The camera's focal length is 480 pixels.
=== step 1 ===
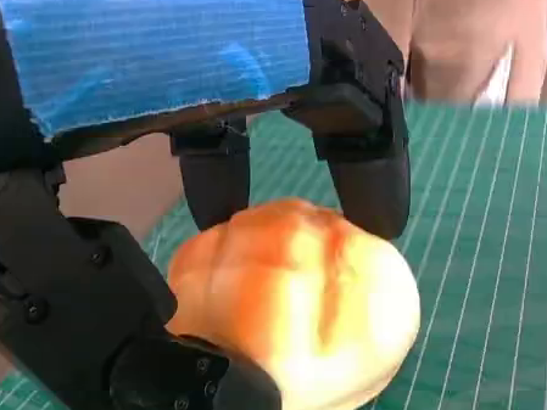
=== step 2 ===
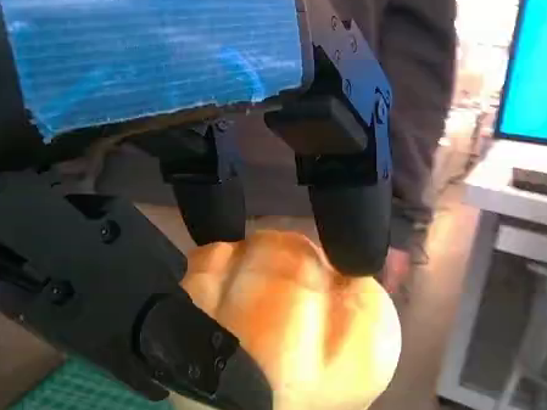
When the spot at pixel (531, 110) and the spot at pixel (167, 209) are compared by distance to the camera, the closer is the spot at pixel (167, 209).
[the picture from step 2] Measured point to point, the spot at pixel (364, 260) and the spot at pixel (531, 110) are 103 cm apart.
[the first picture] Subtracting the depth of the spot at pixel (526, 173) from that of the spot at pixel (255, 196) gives 4 cm.
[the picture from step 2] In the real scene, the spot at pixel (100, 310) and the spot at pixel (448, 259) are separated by 256 cm, point to point.
